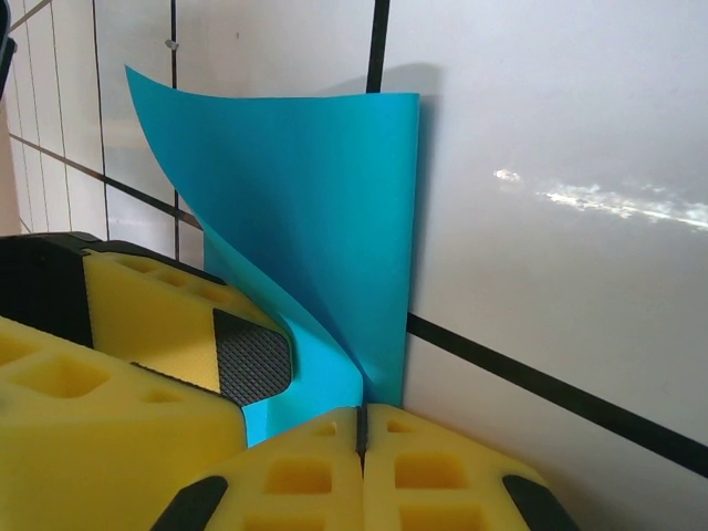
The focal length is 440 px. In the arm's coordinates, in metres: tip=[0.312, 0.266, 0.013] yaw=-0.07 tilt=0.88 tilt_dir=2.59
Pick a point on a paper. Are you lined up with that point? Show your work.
Paper: at (322, 221)
Where the gripper would land, going straight down: (363, 431)
Error right in the picture: about -0.009 m
Error up in the picture: about 0.045 m
Picture right, in the arm's axes = (cos(yaw), sin(yaw)) = (cos(-0.07), sin(-0.07)) = (0.998, -0.070)
Picture up, in the arm's axes = (-sin(yaw), cos(yaw)) = (0.070, 0.998)
Move = error right * picture right + error up * picture up = -0.009 * (0.998, -0.070) + 0.045 * (0.070, 0.998) = (-0.006, 0.046) m
Goal = tip + move = (0.312, 0.266) + (-0.006, 0.046) = (0.306, 0.312) m
Length of the move = sqrt((-0.006)^2 + 0.046^2) = 0.046 m
Lined up (within 0.02 m)? 0.046 >= 0.02, so no
